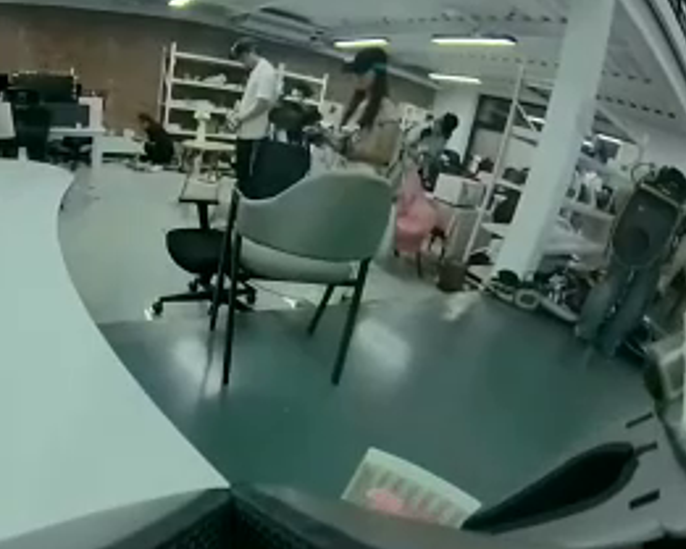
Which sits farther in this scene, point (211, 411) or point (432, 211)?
point (432, 211)

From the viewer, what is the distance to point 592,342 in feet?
8.886

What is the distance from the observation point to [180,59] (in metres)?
4.742

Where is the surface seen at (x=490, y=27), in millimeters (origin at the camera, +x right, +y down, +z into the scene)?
(1919, -2957, 4537)

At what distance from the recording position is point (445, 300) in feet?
8.657

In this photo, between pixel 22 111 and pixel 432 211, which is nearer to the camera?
pixel 22 111

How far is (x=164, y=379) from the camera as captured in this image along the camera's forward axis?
1.206m

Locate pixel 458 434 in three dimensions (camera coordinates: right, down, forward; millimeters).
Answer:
(440, 574, 1428)

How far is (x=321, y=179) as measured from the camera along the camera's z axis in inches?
39.63

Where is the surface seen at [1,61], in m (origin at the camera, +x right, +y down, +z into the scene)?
(-4.275, -2.970, 3.604)

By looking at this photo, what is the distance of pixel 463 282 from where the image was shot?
141.30 inches

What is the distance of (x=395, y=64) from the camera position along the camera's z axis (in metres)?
5.198

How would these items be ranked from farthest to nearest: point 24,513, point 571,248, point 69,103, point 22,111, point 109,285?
point 571,248, point 69,103, point 22,111, point 109,285, point 24,513

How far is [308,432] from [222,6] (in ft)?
18.412

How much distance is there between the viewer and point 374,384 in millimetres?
1566

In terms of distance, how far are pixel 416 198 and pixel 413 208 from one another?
129 millimetres

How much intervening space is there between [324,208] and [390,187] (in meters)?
0.200

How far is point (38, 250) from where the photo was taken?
0.285 meters

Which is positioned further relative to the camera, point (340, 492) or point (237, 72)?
point (237, 72)

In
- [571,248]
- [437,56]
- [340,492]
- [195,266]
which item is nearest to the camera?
[340,492]

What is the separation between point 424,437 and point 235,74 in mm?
5412

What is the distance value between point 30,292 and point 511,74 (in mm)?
6349

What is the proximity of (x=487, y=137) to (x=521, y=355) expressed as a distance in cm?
411.1
